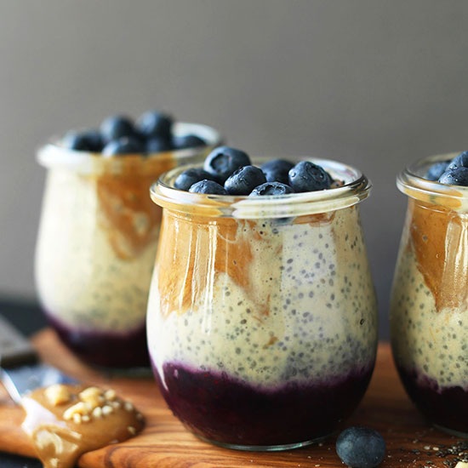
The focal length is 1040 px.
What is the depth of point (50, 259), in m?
0.41
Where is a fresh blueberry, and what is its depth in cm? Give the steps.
Location: (225, 162)
Edge pixels: (203, 168), (248, 156)
Size in the image = √((248 − 203)² + (168 − 156)²) = 47 px
Physical size ≈ 1.5 cm
Depth = focal length × physical size / size in the image = 1040 × 1.5 / 47 = 33.2 cm
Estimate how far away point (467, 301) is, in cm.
32.2
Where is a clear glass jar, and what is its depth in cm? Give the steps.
Location: (262, 312)
Edge pixels: (254, 448), (270, 197)
Size in the image = √((270 − 254)² + (448 − 197)²) = 252 px
Physical size ≈ 7.8 cm
Depth = focal length × physical size / size in the image = 1040 × 7.8 / 252 = 32.2 cm
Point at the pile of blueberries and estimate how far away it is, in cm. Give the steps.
Location: (252, 177)
Edge pixels: (179, 175), (332, 179)
Size in the image = √((332 − 179)² + (179 − 175)²) = 153 px
Physical size ≈ 4.9 cm
Depth = focal length × physical size / size in the image = 1040 × 4.9 / 153 = 33.3 cm
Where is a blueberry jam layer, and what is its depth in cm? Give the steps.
Location: (259, 405)
Edge pixels: (167, 402), (354, 407)
Size in the image = √((354 − 167)² + (407 − 402)²) = 187 px
Physical size ≈ 6.0 cm
Depth = focal length × physical size / size in the image = 1040 × 6.0 / 187 = 33.4 cm
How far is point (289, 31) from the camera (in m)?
0.45
